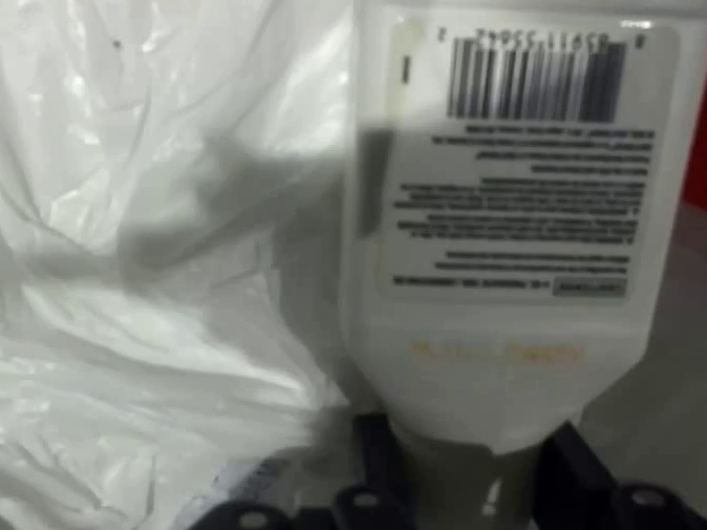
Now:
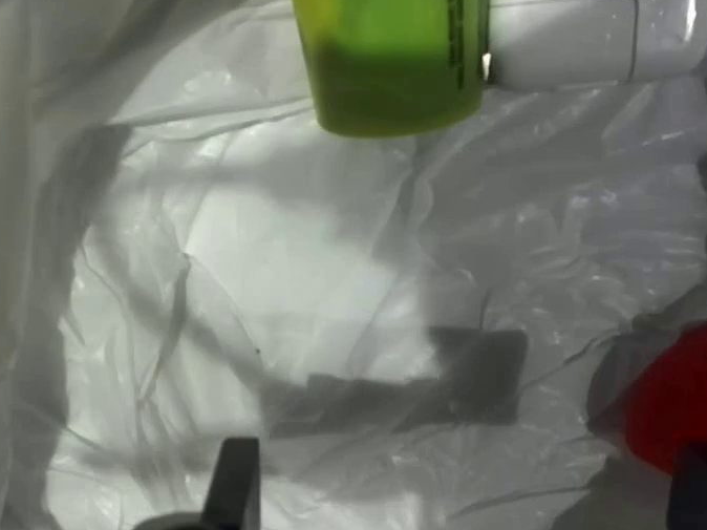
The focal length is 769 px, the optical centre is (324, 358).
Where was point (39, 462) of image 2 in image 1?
out of view
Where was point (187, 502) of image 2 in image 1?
[13, 307]
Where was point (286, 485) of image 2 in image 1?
[159, 277]
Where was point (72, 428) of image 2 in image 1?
out of view
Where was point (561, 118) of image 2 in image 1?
out of view
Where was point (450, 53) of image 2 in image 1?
out of view
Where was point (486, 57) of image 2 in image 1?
out of view
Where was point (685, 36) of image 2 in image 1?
out of view
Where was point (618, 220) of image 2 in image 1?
out of view
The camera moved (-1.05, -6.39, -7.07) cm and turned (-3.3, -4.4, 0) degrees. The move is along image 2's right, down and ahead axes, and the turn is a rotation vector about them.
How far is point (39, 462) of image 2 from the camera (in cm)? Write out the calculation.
Same point in image 1: out of view, so can't triangulate
Depth by eye ≈ 22.9 cm
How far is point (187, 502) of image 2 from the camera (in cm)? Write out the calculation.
Same point in image 1: (13, 307)
Lens distortion: small
Corrected for the turn = (13, 307) rotated by (3.3, 4.4, 0) degrees = (78, 264)
Disparity in y = 264 − 502 = -238 px
Pixels from centre = 264 − 358 = -94 px
Depth = (focal length × move down − pixels from centre × move ahead) ÷ disparity = (769 × (-6.39) − (-94) × (-7.07)) ÷ (-238) = (-4913.91 − 664.58) ÷ (-238) = -5578.49 ÷ (-238) = 23.4 cm
